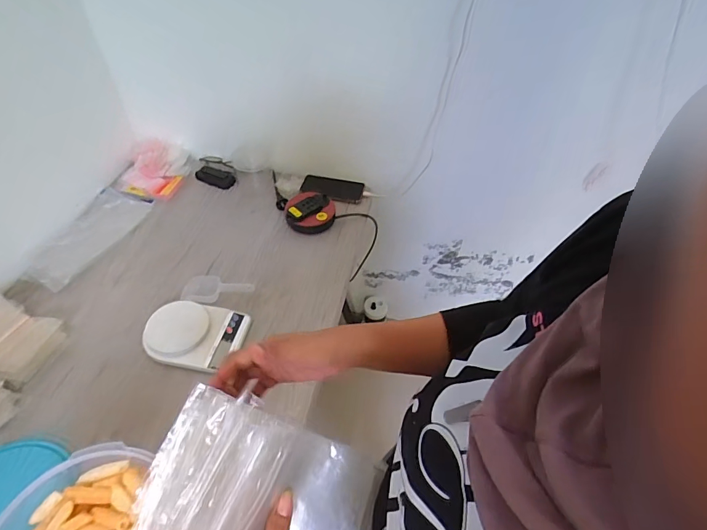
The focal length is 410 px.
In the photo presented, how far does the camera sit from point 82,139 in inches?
40.80

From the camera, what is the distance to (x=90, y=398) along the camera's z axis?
2.308 ft

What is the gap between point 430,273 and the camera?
138.2 centimetres

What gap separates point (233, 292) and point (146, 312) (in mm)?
184

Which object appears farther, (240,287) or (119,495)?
(240,287)

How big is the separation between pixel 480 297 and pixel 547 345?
3.946 ft

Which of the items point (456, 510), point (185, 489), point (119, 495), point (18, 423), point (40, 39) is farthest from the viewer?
point (40, 39)

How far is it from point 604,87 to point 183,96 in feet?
2.955

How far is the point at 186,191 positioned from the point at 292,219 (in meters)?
0.322

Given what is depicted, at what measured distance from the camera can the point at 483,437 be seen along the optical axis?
0.251 m

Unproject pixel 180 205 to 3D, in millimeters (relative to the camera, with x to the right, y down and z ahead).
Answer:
(-443, -151, 1049)

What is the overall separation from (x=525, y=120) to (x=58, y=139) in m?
1.119

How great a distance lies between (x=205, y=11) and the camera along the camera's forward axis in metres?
0.651

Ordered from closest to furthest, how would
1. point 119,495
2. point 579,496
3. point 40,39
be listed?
point 579,496
point 119,495
point 40,39

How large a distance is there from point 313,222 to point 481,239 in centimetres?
54.2

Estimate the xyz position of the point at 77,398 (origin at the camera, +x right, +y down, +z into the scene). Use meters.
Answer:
(-0.469, 0.227, 0.700)

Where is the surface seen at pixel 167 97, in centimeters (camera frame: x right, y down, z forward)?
(-41.5, -37.5, 91.5)

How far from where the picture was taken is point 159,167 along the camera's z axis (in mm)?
1096

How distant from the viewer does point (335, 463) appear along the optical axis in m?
0.399

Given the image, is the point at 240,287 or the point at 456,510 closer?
the point at 456,510

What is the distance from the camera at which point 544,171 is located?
1.029m

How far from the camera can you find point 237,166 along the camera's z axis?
43.79 inches

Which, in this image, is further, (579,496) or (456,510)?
(456,510)
